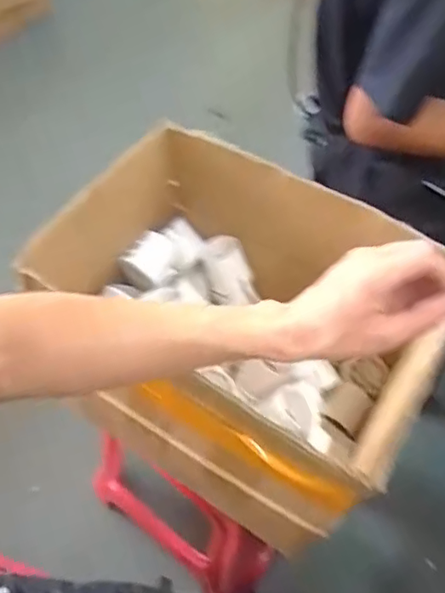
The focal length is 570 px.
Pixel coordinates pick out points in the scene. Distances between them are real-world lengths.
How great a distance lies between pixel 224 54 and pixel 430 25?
1068 millimetres

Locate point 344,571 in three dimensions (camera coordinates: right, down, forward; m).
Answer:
(0.225, 0.511, 1.071)

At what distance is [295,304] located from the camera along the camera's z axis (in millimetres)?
441

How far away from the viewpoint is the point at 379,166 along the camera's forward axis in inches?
31.56

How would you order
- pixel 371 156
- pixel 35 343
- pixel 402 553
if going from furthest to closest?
pixel 402 553 > pixel 371 156 > pixel 35 343

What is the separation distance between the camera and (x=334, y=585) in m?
1.061

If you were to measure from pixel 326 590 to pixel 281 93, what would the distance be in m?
1.222

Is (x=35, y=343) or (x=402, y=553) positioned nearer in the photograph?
(x=35, y=343)

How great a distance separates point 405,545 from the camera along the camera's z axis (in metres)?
1.053

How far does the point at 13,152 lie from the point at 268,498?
1.523m

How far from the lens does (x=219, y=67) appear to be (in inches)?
62.68

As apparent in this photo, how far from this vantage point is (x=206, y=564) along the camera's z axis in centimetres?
91.5

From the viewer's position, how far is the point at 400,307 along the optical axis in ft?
1.356

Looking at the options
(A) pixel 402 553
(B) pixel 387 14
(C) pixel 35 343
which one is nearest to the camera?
(C) pixel 35 343

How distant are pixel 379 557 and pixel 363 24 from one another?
2.946 ft

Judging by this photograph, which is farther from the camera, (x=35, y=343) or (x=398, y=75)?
(x=398, y=75)

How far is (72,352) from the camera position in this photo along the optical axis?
391mm

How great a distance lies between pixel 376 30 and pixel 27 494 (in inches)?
38.30

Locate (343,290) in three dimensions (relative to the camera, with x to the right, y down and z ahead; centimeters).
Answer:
(8.6, -0.5, 41.0)

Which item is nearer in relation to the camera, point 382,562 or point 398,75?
point 398,75

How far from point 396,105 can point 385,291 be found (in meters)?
0.370

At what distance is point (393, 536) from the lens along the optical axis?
107.0 centimetres

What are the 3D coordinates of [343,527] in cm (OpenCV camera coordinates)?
(23.2, 44.5, 111.2)
